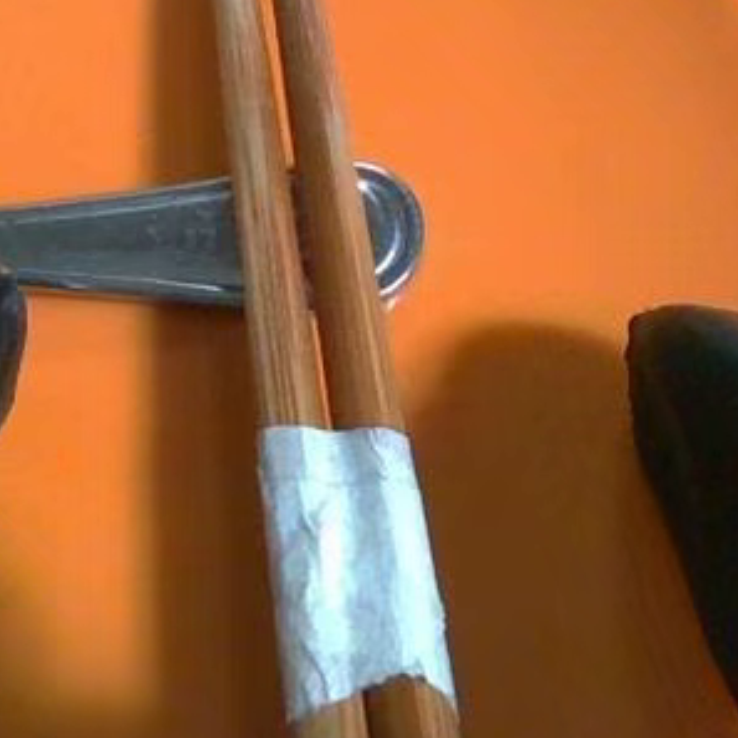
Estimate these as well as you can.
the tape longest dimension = 2.1 centimeters
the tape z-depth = 8.1 centimeters
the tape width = 1.3 centimeters
